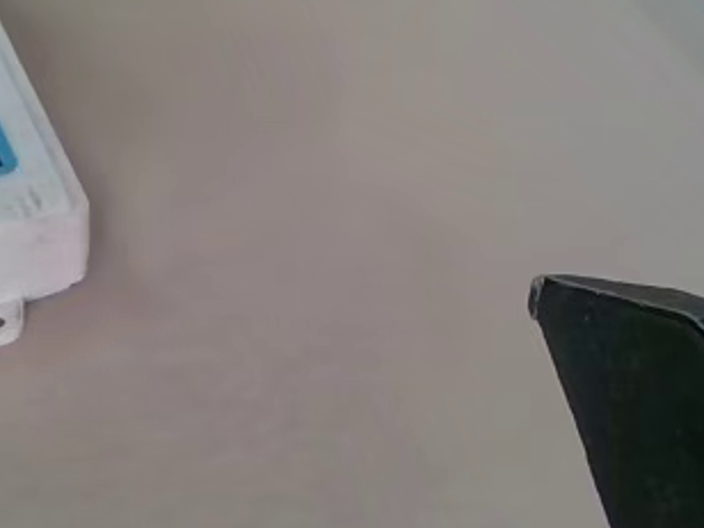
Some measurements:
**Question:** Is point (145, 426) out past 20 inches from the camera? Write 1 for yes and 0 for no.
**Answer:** 0

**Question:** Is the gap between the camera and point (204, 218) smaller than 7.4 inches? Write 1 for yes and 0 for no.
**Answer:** 0

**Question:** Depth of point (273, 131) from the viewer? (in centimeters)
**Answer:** Roughly 27.1 centimeters from the viewpoint.

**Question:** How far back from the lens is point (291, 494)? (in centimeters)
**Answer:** 21.2 centimeters, roughly.

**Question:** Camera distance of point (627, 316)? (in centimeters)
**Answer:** 9.1 centimeters from the camera.

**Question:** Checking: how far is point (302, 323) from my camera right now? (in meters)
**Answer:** Somewhere near 0.238 meters.

